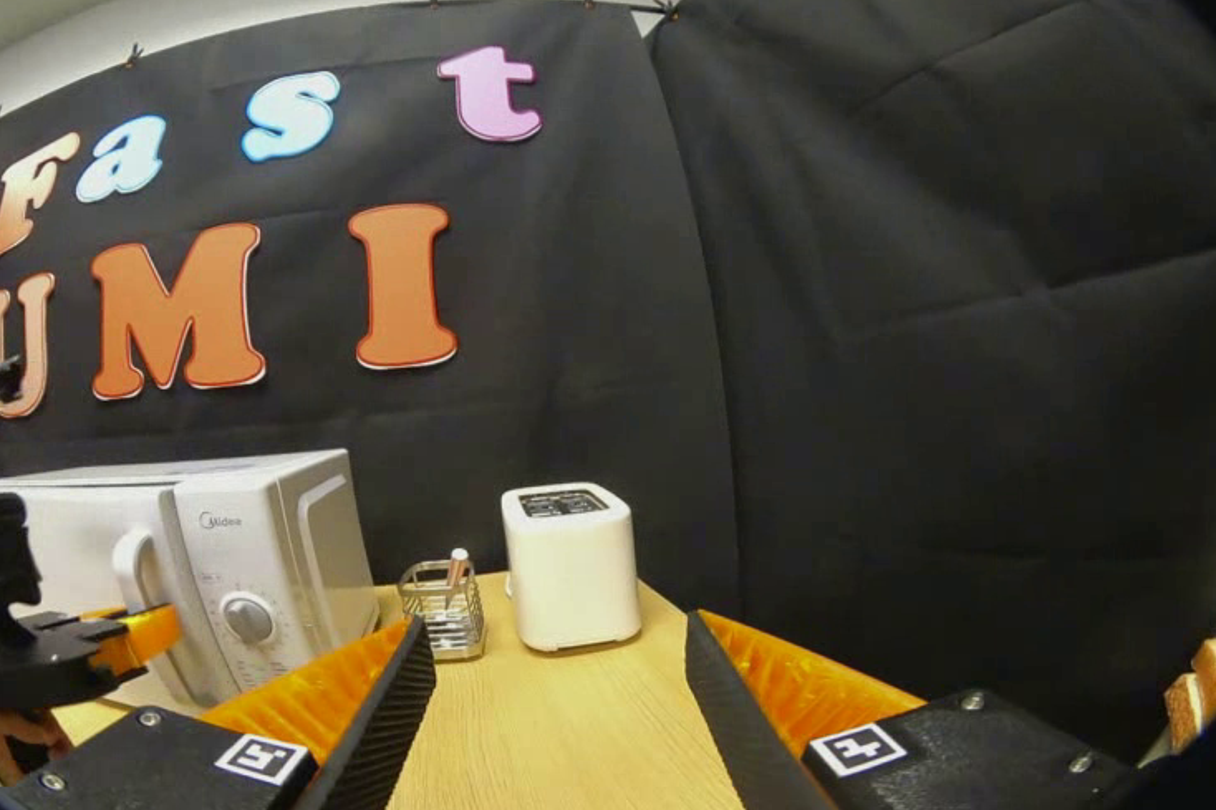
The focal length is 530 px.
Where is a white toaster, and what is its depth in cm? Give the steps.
Position in the image: (572, 567)
Endpoints: (509, 573), (636, 560)
Apparent size = √((636 − 509)² + (573 − 560)²) = 128 px
Real size ≈ 12.2 cm
Distance from the camera = focal length × real size / apparent size = 530 × 12.2 / 128 = 50.5 cm
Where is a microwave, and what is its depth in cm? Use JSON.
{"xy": [214, 557], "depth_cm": 30.6}
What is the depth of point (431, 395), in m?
0.786
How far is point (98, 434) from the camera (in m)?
0.659
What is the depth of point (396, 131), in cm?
79.6
